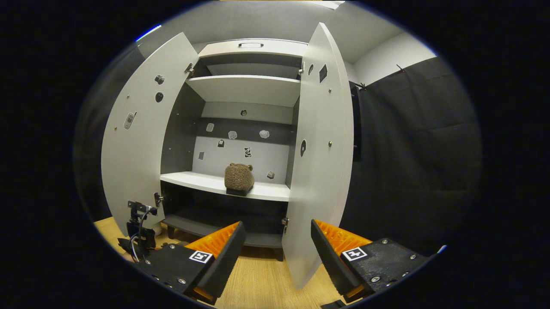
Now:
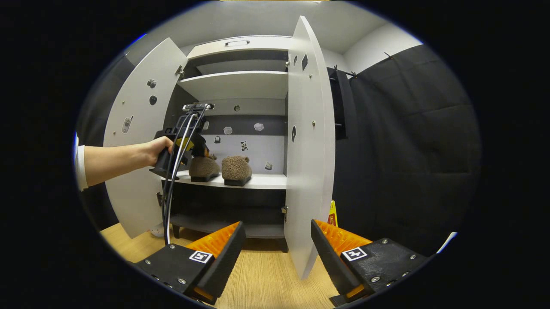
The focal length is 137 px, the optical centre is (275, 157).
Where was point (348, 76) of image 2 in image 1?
[357, 88]
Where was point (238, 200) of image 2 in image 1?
[238, 208]
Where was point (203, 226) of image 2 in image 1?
[199, 229]
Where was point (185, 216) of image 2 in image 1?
[181, 218]
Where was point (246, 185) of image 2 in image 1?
[248, 195]
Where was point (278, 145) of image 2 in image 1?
[282, 154]
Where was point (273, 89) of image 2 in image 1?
[282, 96]
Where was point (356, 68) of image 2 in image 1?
[366, 79]
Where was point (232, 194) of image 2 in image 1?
[233, 202]
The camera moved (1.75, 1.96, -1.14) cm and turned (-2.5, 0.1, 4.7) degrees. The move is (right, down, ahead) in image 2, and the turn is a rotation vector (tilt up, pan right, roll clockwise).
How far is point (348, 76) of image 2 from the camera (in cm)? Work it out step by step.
Same point in image 1: (357, 88)
Lens distortion: too large to triangulate
Estimated depth ≈ 96.0 cm
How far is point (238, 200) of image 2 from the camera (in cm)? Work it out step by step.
Same point in image 1: (238, 208)
Lens distortion: too large to triangulate
Estimated depth ≈ 68.6 cm
